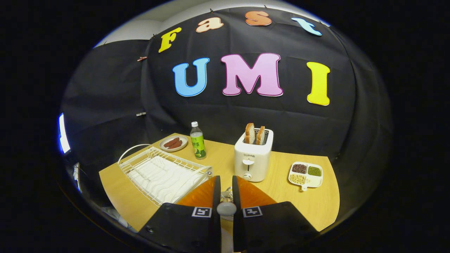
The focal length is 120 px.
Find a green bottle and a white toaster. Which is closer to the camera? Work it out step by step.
Green bottle: pixel (195, 132), depth ≈ 50.9 cm
White toaster: pixel (252, 154), depth ≈ 34.2 cm
Compare the depths: 34.2 < 50.9
Closer: white toaster
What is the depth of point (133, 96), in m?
0.796
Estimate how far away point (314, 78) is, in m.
0.445
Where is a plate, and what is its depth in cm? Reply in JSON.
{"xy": [171, 138], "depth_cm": 76.8}
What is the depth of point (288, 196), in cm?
30.0
